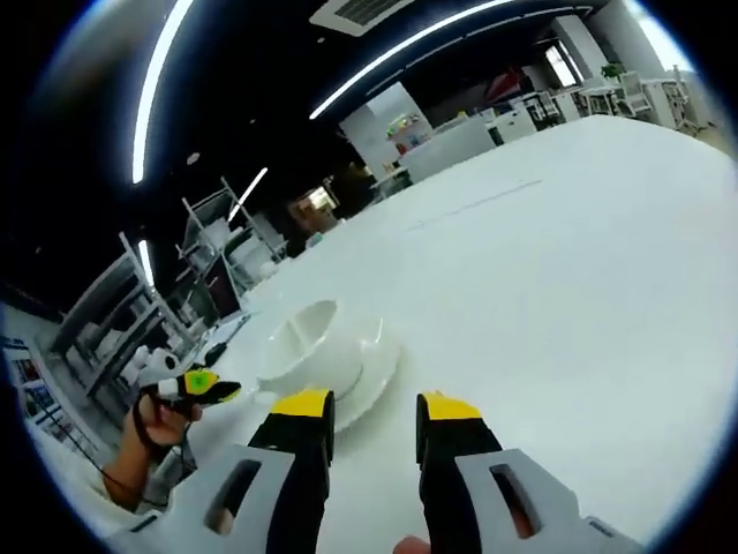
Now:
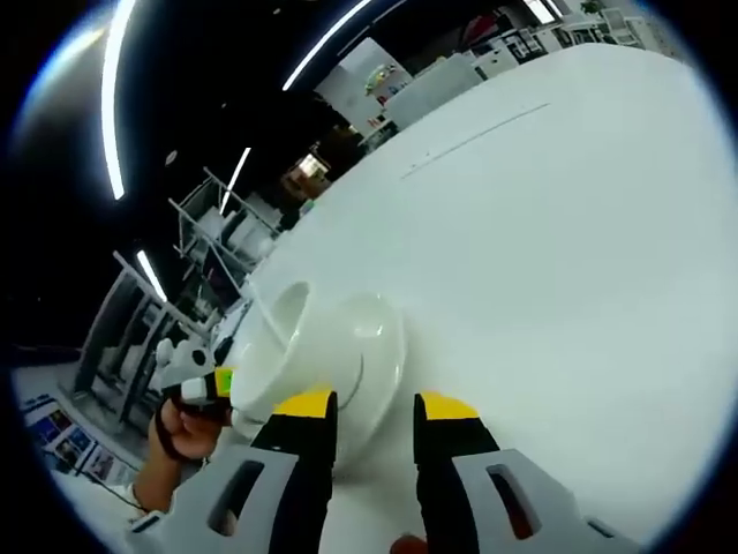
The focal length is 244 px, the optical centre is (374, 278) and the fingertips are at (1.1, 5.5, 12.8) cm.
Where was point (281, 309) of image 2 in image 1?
[307, 317]
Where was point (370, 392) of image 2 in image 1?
[355, 400]
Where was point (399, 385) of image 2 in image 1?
[381, 397]
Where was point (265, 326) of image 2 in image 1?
[288, 327]
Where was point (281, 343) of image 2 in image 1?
[300, 343]
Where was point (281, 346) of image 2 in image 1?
[299, 346]
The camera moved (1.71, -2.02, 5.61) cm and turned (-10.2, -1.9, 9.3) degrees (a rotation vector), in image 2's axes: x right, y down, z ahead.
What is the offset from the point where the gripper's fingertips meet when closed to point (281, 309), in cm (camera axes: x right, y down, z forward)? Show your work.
Same point in image 1: (307, 317)
Lens distortion: small
Corrected for the turn = (307, 317) rotated by (10.2, 1.9, -9.3) degrees = (320, 283)
Parallax in x = 320 - 281 = 39 px
Pixels from centre = 320 - 374 = -54 px
Depth = (focal length * move right - pixels from centre * move ahead) / parallax = (244 * 1.71 - (-54) * 5.61) / 39 = (417.24 - (-302.94)) / 39 = 720.18 / 39 = 18.5 cm
Right of the camera ≈ -7.4 cm
Down from the camera ≈ 2.5 cm
Offset = (right, down, depth) - fingertips = (-7.4, 2.5, 18.5) - (1.1, 5.5, 12.8) = (-8.5, -3.0, 5.7) cm
Between the fingers? no
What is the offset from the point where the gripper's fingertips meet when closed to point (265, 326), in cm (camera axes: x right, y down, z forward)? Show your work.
Same point in image 1: (288, 327)
Lens distortion: too large to triangulate
Estimated depth ≈ 17.8 cm
Right of the camera ≈ -8.7 cm
Down from the camera ≈ 3.8 cm
Offset = (right, down, depth) - fingertips = (-8.7, 3.8, 17.8) - (1.1, 5.5, 12.8) = (-9.8, -1.7, 5.0) cm
Between the fingers? no
